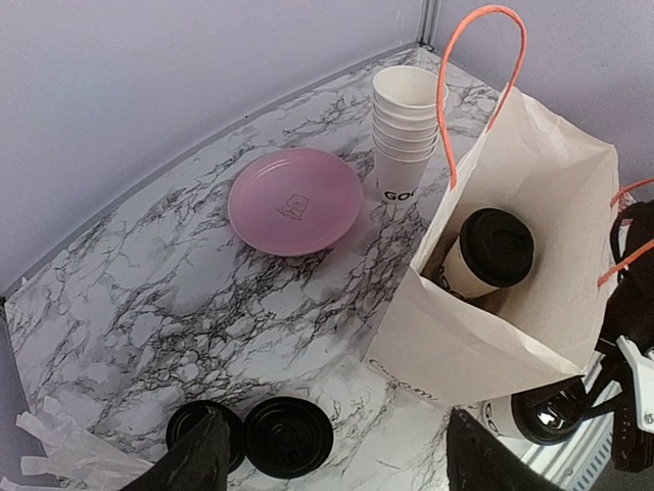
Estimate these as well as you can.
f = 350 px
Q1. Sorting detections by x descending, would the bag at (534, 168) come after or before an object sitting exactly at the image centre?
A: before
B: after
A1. A: before

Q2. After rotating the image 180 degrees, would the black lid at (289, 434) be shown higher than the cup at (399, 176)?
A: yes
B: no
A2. A: yes

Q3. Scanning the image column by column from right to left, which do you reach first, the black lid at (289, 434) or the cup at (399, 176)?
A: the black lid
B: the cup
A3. B: the cup

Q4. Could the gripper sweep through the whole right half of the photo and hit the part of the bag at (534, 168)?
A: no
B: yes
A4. B: yes

